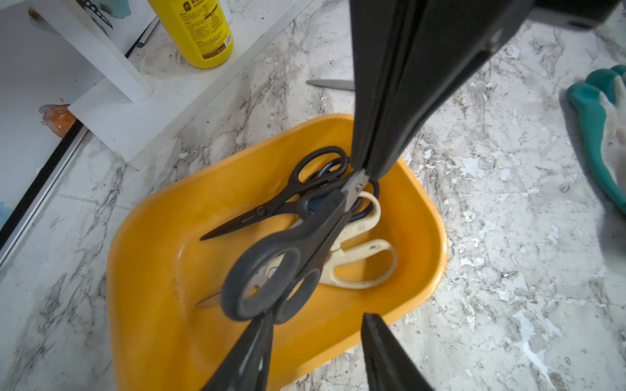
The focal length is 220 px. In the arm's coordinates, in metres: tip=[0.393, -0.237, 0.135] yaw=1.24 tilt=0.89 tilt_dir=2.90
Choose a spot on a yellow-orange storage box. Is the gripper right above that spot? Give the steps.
Yellow-orange storage box: at (146, 270)
Going straight down, the gripper lands at: (329, 312)
Gap right in the image ≈ -0.155 m
Gap up in the image ≈ 0.032 m
Image right, in the arm's axes = (cos(yaw), sin(yaw)) = (cos(1.24), sin(1.24)) = (0.325, 0.946)
Image up, in the arm's axes = (-sin(yaw), cos(yaw)) = (-0.946, 0.325)
Move = gap right × image right + gap up × image up = -0.155 × (0.325, 0.946) + 0.032 × (-0.946, 0.325) = (-0.081, -0.136) m
Target = tip + move = (0.393, -0.237) + (-0.081, -0.136) = (0.312, -0.373) m
Length of the move = √((-0.081)² + (-0.136)²) = 0.158 m
Lined up (within 0.02 m)? 0.158 ≥ 0.02, so no
